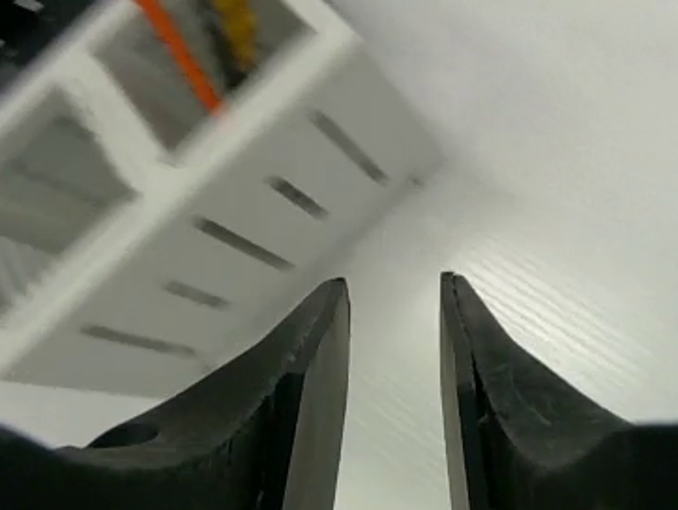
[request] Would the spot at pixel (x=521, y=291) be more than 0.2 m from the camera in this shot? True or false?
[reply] True
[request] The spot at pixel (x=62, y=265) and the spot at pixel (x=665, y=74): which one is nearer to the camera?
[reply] The spot at pixel (x=62, y=265)
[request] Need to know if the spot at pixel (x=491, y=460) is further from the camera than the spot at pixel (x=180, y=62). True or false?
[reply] False
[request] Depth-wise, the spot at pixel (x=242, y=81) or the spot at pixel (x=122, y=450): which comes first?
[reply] The spot at pixel (x=122, y=450)
